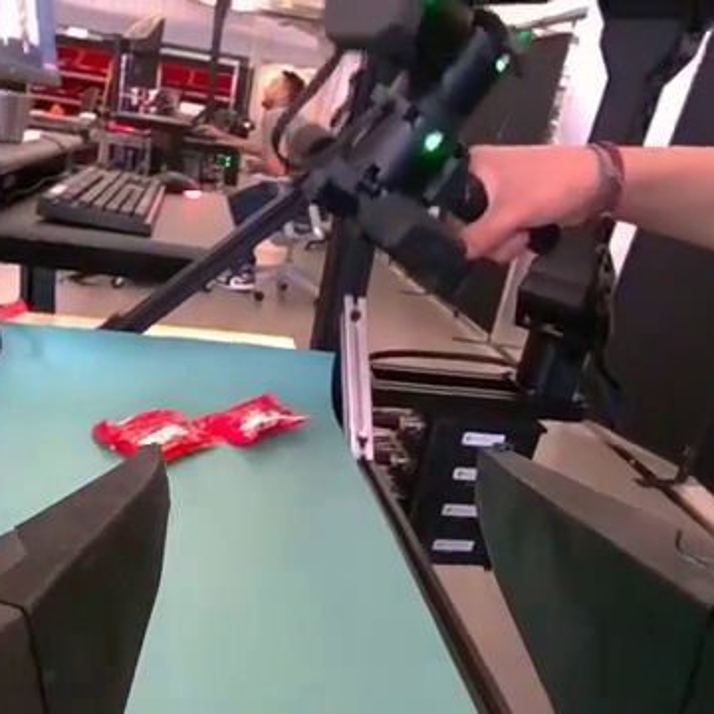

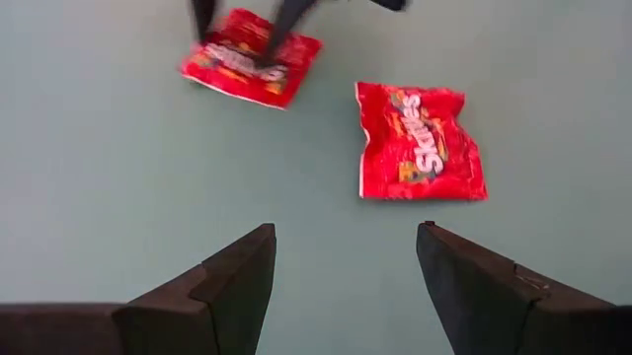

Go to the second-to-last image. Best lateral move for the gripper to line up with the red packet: left.
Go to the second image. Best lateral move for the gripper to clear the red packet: right.
